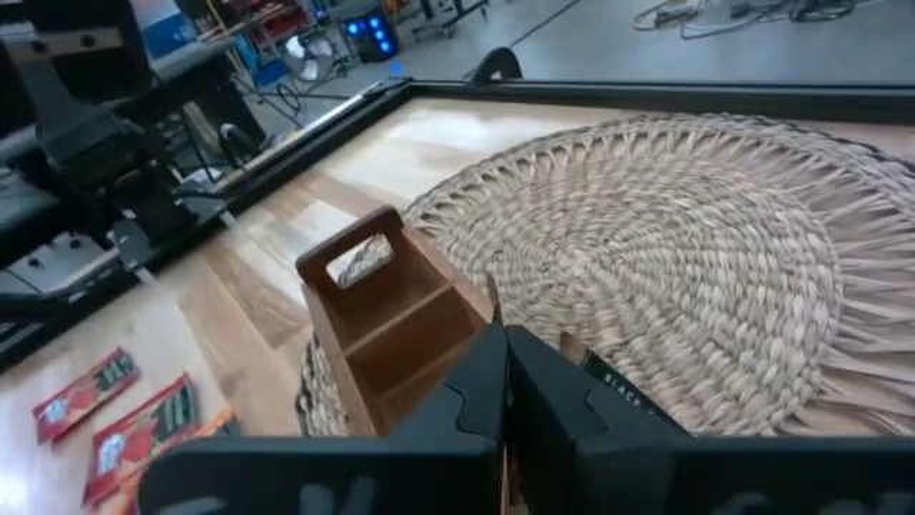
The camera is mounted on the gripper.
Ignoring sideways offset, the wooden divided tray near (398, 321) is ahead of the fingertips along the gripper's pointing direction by 10.6 centimeters.
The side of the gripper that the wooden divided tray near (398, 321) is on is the left.
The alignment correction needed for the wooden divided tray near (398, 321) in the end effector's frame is 4.1 centimeters to the left and 5.2 centimeters down.
